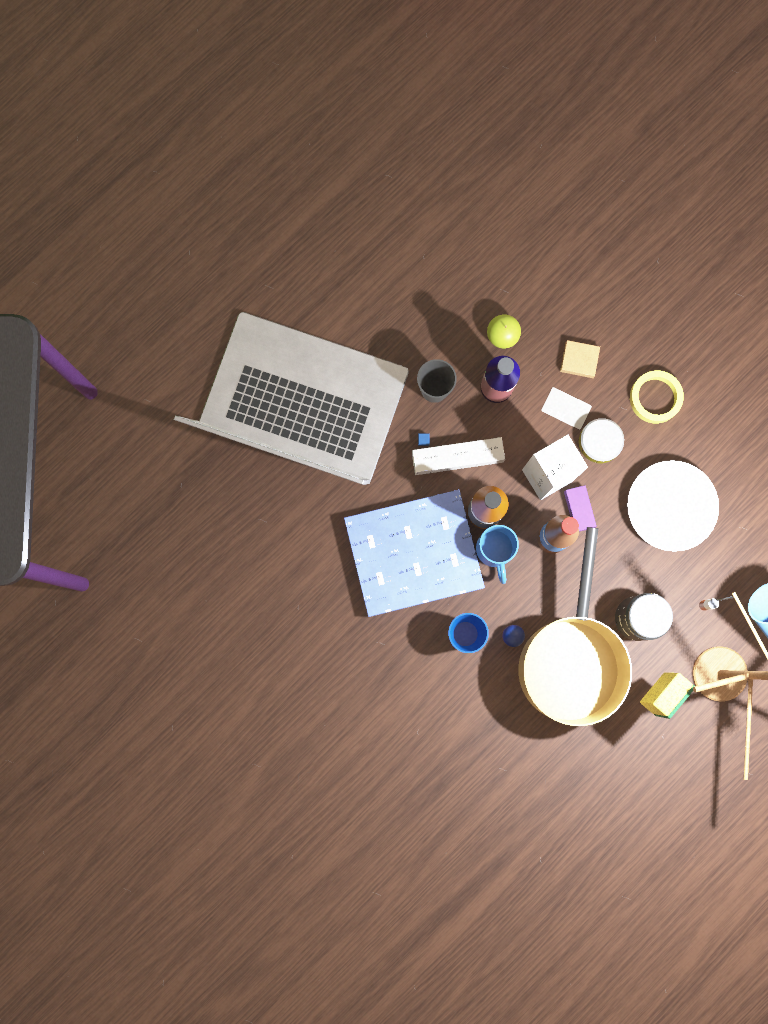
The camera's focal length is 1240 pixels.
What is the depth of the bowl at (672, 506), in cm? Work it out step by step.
Actual span ≈ 17.3 cm
Endpoints: (628, 506), (718, 506)
Span in the image = 718 - 628 = 90 px
Depth = focal length × actual span / span in the image = 1240 × 17.3 / 90 = 238.4 cm
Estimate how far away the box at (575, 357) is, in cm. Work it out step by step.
Actual span ≈ 6.7 cm
Endpoints: (563, 355), (596, 362)
Span in the image = √((596 - 563)² + (362 - 355)²) = 34 px
Depth = focal length × actual span / span in the image = 1240 × 6.7 / 34 = 244.4 cm
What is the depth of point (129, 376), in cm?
246.8
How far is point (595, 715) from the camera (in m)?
2.353
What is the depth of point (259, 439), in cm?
244.2
